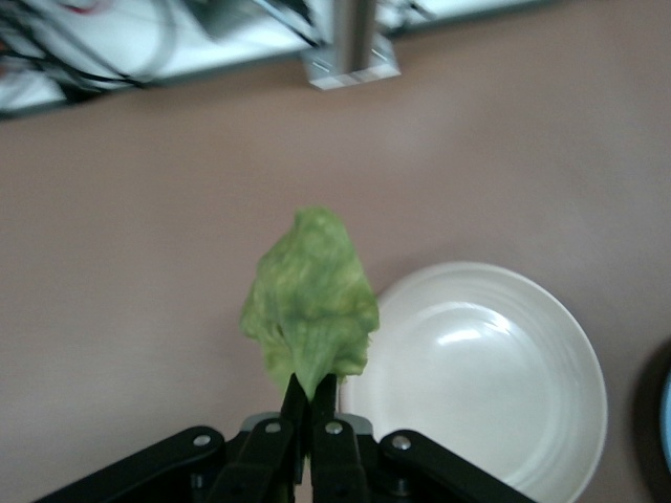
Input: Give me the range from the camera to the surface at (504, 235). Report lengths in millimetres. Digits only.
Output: 354
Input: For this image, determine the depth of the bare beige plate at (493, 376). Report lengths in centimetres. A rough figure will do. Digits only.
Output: 32
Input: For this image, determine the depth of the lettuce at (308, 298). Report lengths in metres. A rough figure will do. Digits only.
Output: 0.15
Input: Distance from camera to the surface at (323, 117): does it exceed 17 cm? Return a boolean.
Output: true
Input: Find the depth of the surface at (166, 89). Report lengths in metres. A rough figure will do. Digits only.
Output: 0.38
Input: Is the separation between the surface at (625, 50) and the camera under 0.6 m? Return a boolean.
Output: true
